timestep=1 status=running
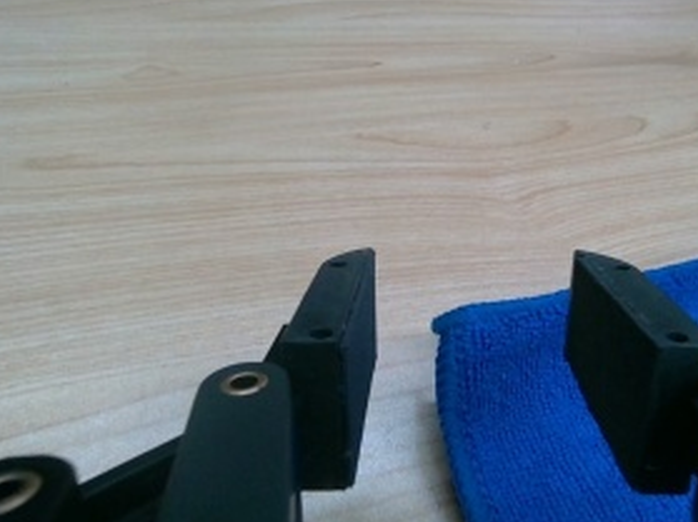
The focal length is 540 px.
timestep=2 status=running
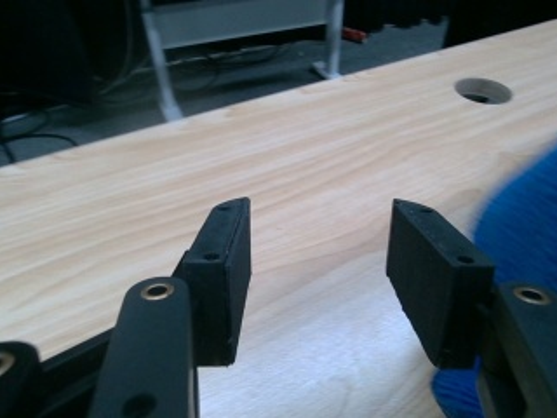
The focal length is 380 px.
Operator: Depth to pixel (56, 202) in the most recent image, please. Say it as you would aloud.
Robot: two hundred forty-three millimetres
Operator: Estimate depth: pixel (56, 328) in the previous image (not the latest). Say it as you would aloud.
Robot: one hundred sixty millimetres
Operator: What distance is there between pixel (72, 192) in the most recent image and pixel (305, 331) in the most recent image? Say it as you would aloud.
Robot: one hundred seventy-nine millimetres
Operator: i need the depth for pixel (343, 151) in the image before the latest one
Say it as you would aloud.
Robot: two hundred eighteen millimetres
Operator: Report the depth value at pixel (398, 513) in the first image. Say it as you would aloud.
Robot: one hundred twenty-eight millimetres
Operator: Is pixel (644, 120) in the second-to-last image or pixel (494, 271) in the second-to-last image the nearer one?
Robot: pixel (494, 271) in the second-to-last image
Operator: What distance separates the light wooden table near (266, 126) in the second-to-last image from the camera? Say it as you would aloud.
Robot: two hundred twenty-seven millimetres
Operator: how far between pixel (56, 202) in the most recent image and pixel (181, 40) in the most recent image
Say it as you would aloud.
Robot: one thousand three hundred thirty-seven millimetres
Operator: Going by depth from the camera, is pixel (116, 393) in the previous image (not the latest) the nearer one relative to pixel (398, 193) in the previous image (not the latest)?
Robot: yes
